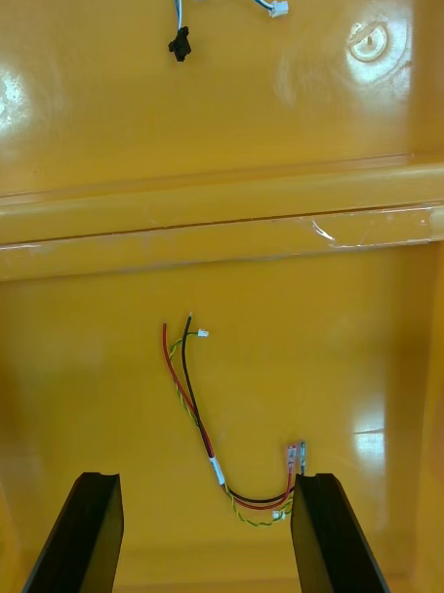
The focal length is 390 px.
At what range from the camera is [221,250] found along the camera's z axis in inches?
6.30

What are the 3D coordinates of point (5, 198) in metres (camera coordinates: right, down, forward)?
(-0.122, -0.055, 0.211)

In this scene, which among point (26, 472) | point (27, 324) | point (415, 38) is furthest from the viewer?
point (26, 472)

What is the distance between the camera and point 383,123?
20.6 cm

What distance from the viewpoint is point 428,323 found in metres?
0.241

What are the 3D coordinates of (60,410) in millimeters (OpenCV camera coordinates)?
(-109, 77, 255)

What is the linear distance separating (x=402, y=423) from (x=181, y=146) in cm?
22.6

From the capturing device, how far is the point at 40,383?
0.249 m

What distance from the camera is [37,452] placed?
26.5 centimetres

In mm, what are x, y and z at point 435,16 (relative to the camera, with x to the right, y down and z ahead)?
(105, -138, 192)

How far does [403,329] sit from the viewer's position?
241mm

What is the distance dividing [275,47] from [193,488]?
280mm

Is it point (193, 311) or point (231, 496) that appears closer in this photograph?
point (193, 311)

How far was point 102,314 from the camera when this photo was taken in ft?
0.771

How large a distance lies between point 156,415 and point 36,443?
3.49 inches

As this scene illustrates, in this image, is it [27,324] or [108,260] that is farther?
[27,324]

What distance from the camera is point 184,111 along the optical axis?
0.663 feet

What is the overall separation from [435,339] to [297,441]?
0.364 ft

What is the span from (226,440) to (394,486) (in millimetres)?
127

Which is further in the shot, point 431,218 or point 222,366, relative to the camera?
point 222,366

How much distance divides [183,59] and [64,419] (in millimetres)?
230

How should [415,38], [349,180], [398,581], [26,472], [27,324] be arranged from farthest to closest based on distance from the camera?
[398,581] > [26,472] > [27,324] > [415,38] > [349,180]

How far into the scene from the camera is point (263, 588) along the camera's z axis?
0.984 ft
